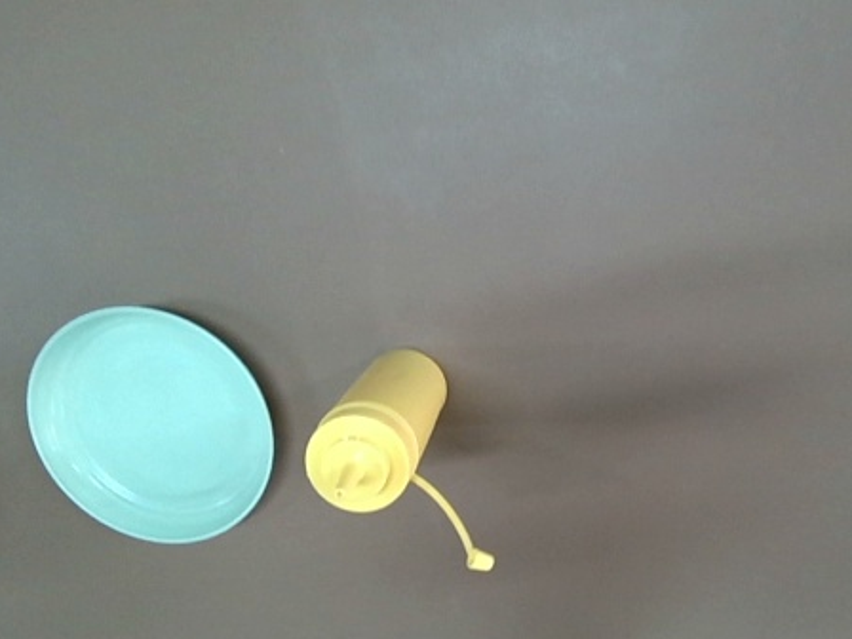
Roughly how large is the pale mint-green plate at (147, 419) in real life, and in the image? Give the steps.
Real size: about 19.8 cm
Opposite edges: (58, 331), (242, 516)
Apparent size = sqrt((242 - 58)^2 + (516 - 331)^2) = 261 px
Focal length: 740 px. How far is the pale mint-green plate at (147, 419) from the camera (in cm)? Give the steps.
Distance = focal length * real size / apparent size = 740 * 19.8 / 261 = 56.1 cm
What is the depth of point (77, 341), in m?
0.567
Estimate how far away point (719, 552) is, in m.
0.622
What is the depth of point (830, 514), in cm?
60.6
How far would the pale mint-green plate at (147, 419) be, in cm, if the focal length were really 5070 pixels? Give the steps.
Distance = focal length * real size / apparent size = 5070 * 19.8 / 261 = 384.6 cm
